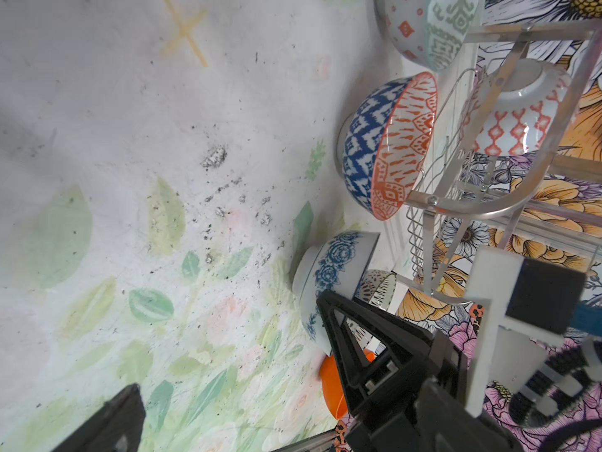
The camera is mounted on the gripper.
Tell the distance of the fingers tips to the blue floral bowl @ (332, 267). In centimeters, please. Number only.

14.6

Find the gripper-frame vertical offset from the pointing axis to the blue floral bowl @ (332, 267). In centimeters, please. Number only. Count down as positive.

3.3

